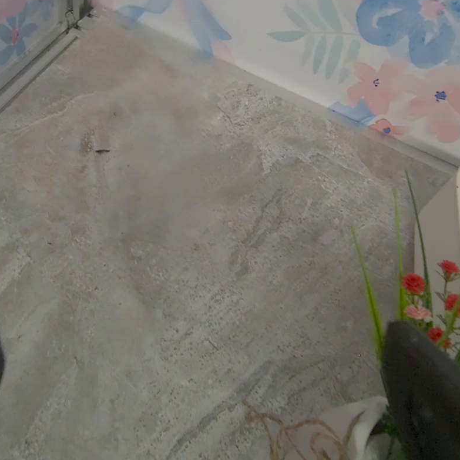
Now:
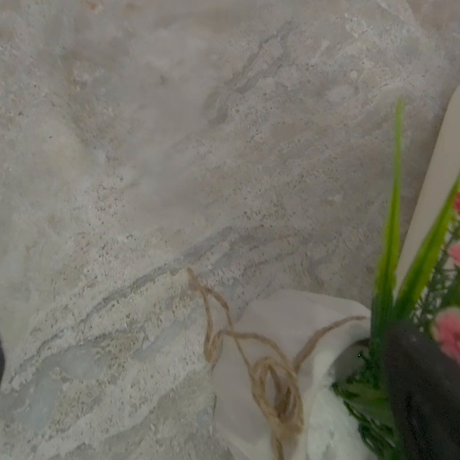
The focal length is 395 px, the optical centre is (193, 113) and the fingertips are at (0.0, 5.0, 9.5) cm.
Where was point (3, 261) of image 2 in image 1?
[95, 415]
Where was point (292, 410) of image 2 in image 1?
out of view
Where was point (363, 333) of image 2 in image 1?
[385, 408]
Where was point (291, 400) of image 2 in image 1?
out of view
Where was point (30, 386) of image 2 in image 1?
out of view
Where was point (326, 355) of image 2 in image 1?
[363, 428]
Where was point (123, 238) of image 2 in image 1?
[185, 382]
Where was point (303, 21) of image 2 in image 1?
[289, 187]
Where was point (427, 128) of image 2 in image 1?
[405, 254]
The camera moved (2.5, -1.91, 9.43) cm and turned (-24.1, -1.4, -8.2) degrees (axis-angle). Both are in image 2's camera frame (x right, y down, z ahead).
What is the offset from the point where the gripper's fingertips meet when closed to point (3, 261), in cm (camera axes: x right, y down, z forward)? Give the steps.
Same point in image 1: (95, 415)
Lens distortion: small
With the camera's turn undone = (95, 415) rotated by (24.1, 1.4, 8.2) degrees = (98, 194)
Disparity in x = 98 - 3 = 95 px
Pixels from centre = 98 - 193 = -95 px
Depth = (focal length · move right - pixels from centre · move ahead) / disparity = (395 · 2.5 - (-95) · 9.43) / 95 = (987.5 - (-895.85)) / 95 = 1883.35 / 95 = 19.8 cm
Right of the camera ≈ -9.5 cm
Down from the camera ≈ 6.9 cm
Offset = (right, down, depth) - fingertips = (-9.5, 6.9, 19.8) - (0.0, 5.0, 9.5) = (-9.5, 1.9, 10.3) cm
Would the fingertips close on that exact spot? no
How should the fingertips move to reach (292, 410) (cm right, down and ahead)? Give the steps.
Same point in image 1: out of view, so can't triangulate
Depth by eye ≈ 13.9 cm
Right of the camera ≈ 3.5 cm
Down from the camera ≈ 9.8 cm
Offset = (right, down, depth) - fingertips = (3.5, 9.8, 13.9) - (0.0, 5.0, 9.5) = (3.5, 4.8, 4.4) cm
Would the fingertips close on that exact spot? no
